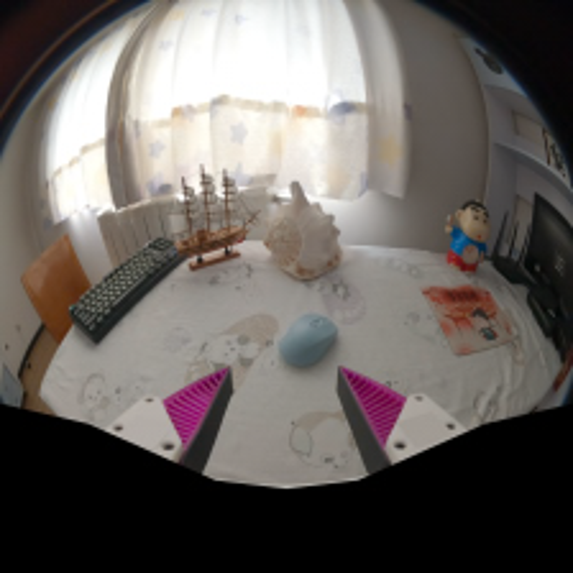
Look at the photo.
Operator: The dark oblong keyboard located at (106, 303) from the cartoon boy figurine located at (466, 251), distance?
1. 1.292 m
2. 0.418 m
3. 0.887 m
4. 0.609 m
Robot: 3. 0.887 m
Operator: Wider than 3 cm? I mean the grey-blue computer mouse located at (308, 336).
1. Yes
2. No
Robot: 1. Yes
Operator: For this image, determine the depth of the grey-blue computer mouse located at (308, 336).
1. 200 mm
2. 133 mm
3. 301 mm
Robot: 3. 301 mm
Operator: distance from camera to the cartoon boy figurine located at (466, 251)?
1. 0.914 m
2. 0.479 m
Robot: 2. 0.479 m
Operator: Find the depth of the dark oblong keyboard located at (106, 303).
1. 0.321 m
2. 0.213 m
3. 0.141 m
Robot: 1. 0.321 m
